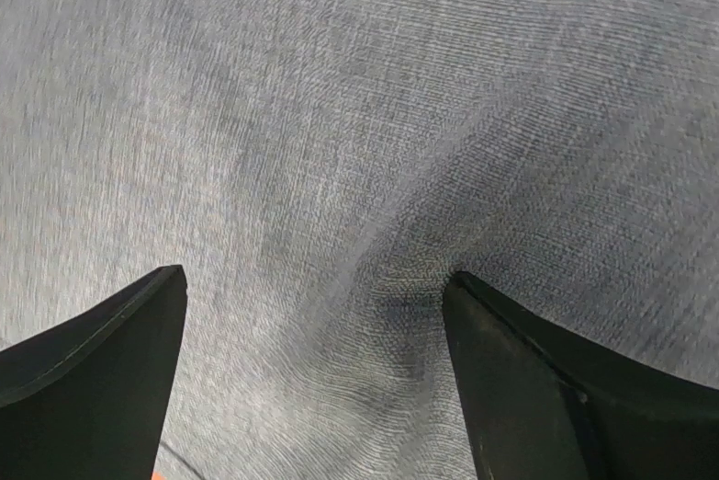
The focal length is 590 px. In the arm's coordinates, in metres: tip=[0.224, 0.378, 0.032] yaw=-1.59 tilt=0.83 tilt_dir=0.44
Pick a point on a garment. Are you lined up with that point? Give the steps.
Garment: pixel (328, 93)
Spot straight below the gripper: (345, 268)
Offset right in the image ~ -0.004 m
Offset up in the image ~ 0.048 m
Image right, in the arm's axes = (cos(yaw), sin(yaw)) = (cos(-1.59), sin(-1.59)) = (-0.019, -1.000)
Image up, in the arm's axes = (-sin(yaw), cos(yaw)) = (1.000, -0.019)
Move = offset right * image right + offset up * image up = -0.004 * (-0.019, -1.000) + 0.048 * (1.000, -0.019) = (0.048, 0.003) m
New position = tip + move = (0.224, 0.378) + (0.048, 0.003) = (0.272, 0.381) m
Length of the move = sqrt(0.048**2 + 0.003**2) = 0.048 m
Lined up (within 0.02 m)? 0.048 >= 0.02, so no
